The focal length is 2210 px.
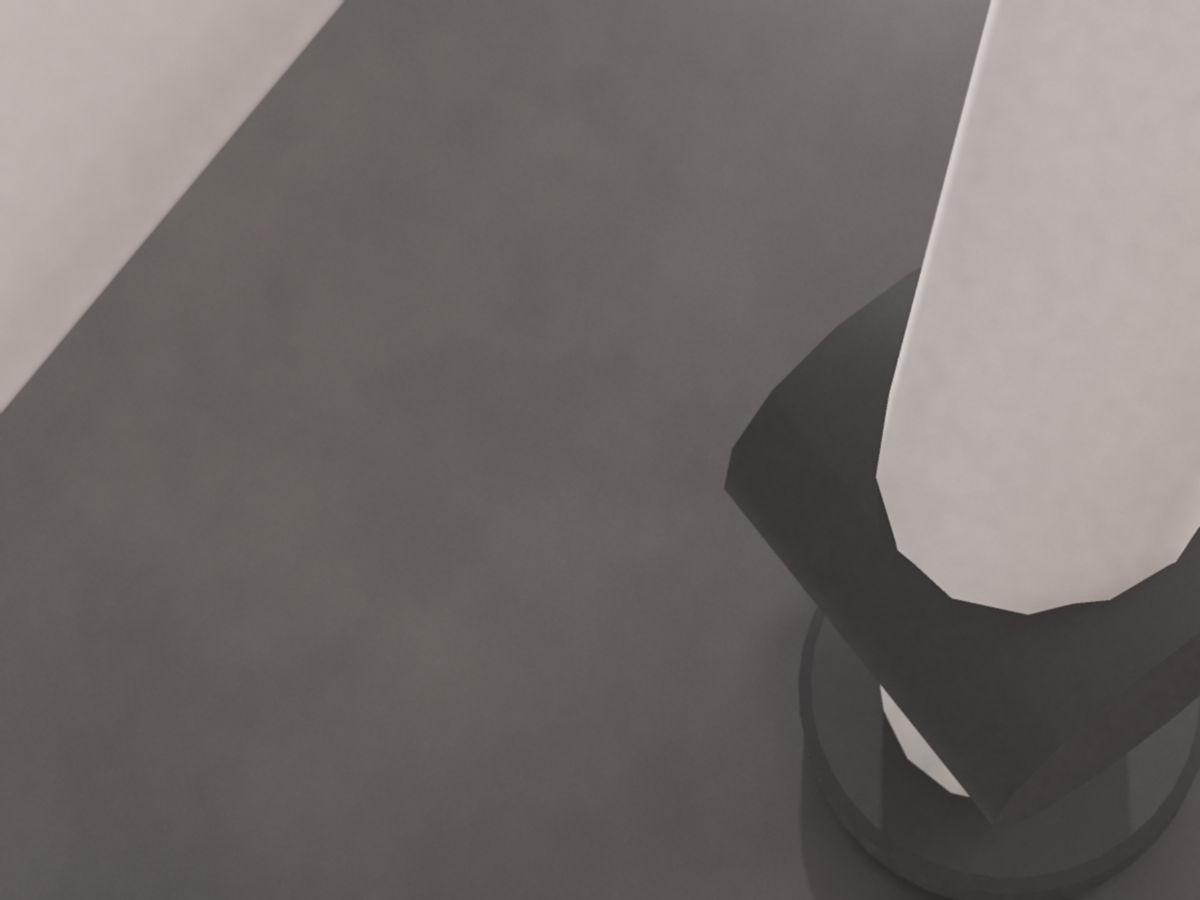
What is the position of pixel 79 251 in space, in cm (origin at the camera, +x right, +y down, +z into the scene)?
(-3.9, -1.5, 16.6)

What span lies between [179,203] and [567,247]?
141mm

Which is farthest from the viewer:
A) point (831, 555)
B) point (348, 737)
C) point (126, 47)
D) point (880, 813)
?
point (348, 737)

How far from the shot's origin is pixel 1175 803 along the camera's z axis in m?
0.625

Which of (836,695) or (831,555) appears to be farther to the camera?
(836,695)

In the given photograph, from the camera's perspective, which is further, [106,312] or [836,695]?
[106,312]

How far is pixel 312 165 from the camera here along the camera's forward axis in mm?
773

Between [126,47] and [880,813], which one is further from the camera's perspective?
[880,813]

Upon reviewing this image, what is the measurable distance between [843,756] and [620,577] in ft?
0.338

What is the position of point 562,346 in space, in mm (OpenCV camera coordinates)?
(-12, -34, 736)

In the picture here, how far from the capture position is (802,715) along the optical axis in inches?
25.60

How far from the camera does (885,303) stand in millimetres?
475

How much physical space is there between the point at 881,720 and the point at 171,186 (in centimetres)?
49.9

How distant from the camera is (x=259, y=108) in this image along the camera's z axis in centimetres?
78.4

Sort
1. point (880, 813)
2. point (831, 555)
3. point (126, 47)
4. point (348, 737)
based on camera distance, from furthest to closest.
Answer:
point (348, 737) > point (880, 813) > point (831, 555) > point (126, 47)

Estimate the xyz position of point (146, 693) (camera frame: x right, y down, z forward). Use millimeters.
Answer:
(-147, 79, 718)

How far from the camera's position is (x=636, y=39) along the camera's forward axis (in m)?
0.770

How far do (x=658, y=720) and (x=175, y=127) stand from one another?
0.543 meters

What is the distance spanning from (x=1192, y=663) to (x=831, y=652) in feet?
0.624

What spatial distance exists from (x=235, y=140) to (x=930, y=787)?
337 mm

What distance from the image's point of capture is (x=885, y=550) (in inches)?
18.47

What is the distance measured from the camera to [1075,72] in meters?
0.306

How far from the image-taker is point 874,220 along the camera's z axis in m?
0.733
